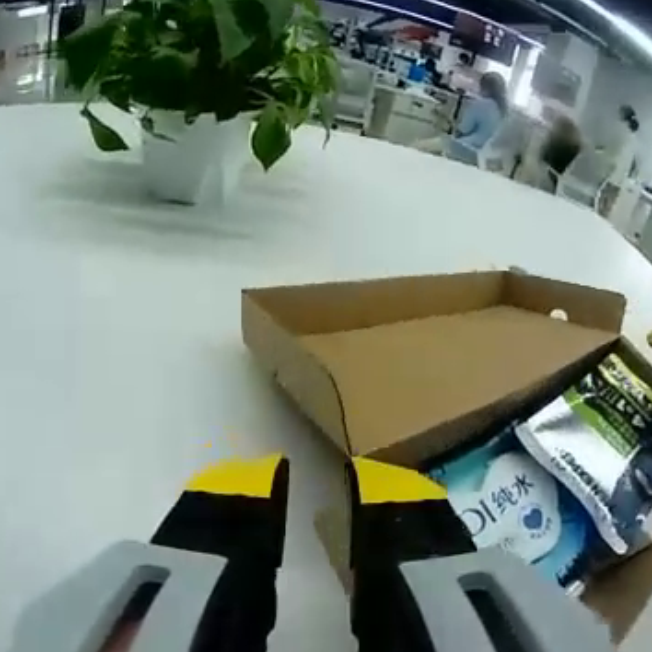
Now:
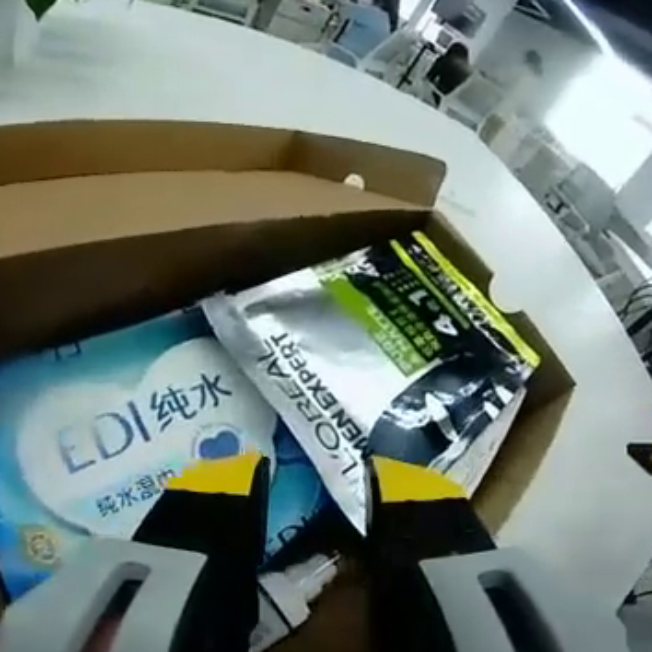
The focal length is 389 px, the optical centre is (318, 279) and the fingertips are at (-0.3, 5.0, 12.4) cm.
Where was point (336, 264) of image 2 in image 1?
[574, 391]
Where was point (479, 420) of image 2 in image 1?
out of view
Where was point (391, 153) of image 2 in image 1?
[586, 291]
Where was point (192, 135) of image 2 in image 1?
[438, 287]
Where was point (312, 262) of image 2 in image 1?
[560, 391]
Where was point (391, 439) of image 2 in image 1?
[622, 498]
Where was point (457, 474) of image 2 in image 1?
out of view
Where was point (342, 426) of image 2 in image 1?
[597, 494]
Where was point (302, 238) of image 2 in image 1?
[560, 378]
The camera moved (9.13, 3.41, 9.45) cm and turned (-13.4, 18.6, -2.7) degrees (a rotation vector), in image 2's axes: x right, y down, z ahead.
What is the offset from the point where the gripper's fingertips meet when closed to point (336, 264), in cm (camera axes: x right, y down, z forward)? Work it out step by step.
Same point in image 1: (574, 391)
Lens distortion: too large to triangulate
Depth ≈ 20.3 cm
Right of the camera = (x − centre x) × depth / focal length = (336 − 318) × 20.3 / 389 = 0.9 cm
Down from the camera = (y − centre y) × depth / focal length = (264 − 279) × 20.3 / 389 = -0.8 cm
Offset = (right, down, depth) − fingertips = (0.9, -0.8, 20.3) − (-0.3, 5.0, 12.4) = (1.2, -5.8, 7.9) cm
Between the fingers? no
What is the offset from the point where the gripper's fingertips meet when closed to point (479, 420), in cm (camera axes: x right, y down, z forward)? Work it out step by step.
Same point in image 1: out of view, so can't triangulate
Depth ≈ 16.6 cm
Right of the camera ≈ 7.7 cm
Down from the camera ≈ 6.8 cm
Offset = (right, down, depth) − fingertips = (7.7, 6.8, 16.6) − (-0.3, 5.0, 12.4) = (8.0, 1.8, 4.2) cm
Between the fingers? no
